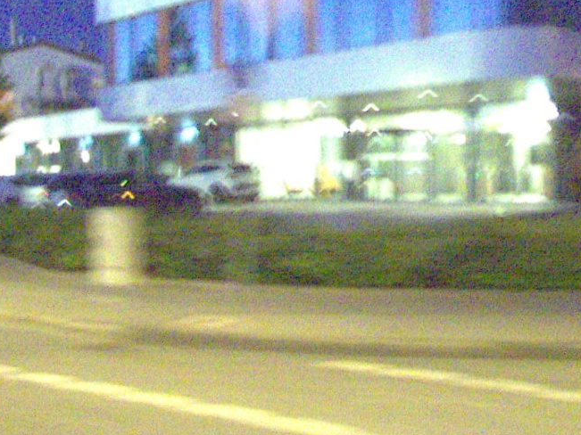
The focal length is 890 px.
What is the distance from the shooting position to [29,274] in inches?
631

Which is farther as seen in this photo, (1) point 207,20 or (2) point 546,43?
(1) point 207,20

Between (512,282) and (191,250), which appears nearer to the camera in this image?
(512,282)

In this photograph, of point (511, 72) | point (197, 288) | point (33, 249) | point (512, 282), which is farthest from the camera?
point (511, 72)

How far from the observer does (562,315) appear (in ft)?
30.7

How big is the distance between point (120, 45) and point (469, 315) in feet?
88.7

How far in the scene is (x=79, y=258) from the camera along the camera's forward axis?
14.7 m

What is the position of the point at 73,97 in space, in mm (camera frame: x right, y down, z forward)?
(-18556, -10015, 75609)

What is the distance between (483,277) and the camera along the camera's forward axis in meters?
10.5

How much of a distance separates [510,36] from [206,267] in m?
11.4

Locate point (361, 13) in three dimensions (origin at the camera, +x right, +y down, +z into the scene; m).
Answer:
(2.00, -5.65, 25.16)

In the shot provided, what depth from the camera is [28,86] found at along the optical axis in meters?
73.7

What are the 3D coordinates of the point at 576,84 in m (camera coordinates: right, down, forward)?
(7.00, -3.18, 21.79)

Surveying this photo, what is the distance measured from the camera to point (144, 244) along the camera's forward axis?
1343 centimetres

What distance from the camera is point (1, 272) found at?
17.2m

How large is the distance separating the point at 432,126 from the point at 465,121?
1.11m

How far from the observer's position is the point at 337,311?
33.6 feet

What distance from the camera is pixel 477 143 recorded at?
29173 mm

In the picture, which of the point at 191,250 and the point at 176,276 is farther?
the point at 191,250

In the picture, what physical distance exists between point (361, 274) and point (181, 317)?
299 centimetres

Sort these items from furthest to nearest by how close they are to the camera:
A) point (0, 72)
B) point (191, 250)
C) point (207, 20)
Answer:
point (0, 72) → point (207, 20) → point (191, 250)

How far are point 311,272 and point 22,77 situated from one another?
6751 cm

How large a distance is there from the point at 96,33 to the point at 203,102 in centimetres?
679
